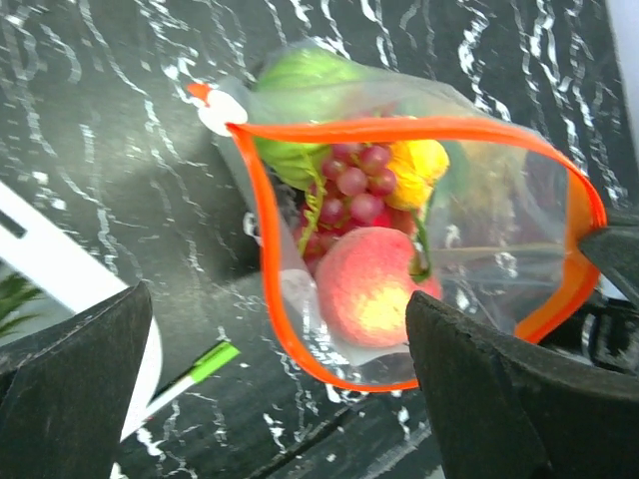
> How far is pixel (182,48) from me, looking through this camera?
Around 327 millimeters.
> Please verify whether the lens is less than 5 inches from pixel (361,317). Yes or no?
No.
